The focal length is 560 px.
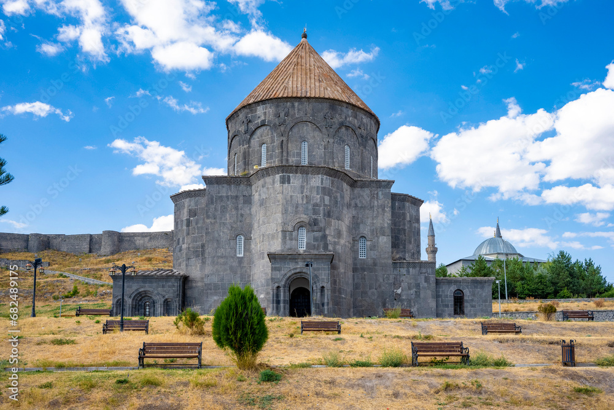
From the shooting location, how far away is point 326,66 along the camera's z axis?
120ft

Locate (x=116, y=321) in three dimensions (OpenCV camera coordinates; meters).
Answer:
(-7.94, 4.83, 23.33)

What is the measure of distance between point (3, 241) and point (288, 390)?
64.9 metres

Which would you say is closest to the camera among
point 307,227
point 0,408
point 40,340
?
point 0,408

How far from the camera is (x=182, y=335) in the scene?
21.3 metres

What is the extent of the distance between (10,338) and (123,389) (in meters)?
8.53

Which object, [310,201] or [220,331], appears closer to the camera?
[220,331]

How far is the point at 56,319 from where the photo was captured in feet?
84.0

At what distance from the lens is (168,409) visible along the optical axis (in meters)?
13.5

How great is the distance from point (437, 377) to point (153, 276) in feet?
67.4

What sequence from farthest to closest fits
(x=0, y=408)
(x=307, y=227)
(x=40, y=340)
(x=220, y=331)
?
1. (x=307, y=227)
2. (x=40, y=340)
3. (x=220, y=331)
4. (x=0, y=408)

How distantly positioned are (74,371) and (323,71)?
24.9 metres

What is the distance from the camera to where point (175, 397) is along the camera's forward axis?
1397 cm

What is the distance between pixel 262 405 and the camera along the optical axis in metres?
13.8

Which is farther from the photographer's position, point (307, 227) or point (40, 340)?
point (307, 227)

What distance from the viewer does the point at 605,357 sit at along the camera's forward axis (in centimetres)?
1755

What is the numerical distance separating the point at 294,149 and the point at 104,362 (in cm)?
1799

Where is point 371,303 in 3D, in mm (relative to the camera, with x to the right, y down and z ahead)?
(3618, 5487, 31281)

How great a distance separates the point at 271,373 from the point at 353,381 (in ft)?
7.41

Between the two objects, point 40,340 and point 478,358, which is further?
point 40,340

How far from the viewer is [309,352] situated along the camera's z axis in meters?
18.8

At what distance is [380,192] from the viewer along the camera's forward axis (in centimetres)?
3262

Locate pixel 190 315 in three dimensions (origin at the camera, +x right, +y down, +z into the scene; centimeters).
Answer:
(-456, 428, 2183)
